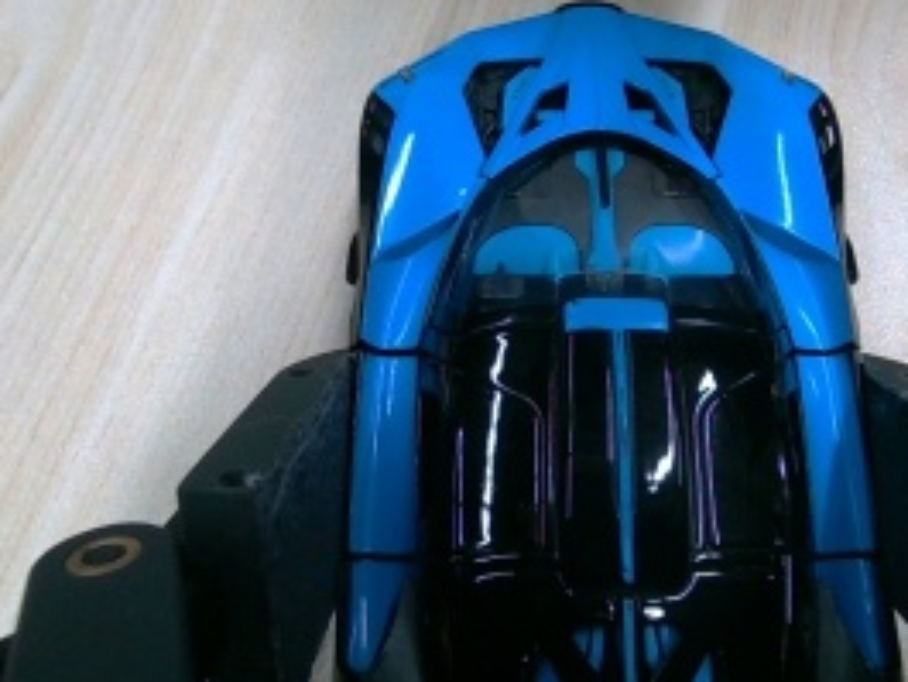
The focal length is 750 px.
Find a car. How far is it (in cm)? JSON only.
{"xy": [611, 546], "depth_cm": 7.3}
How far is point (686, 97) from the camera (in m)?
0.093
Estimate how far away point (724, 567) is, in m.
0.074
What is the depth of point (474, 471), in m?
0.078
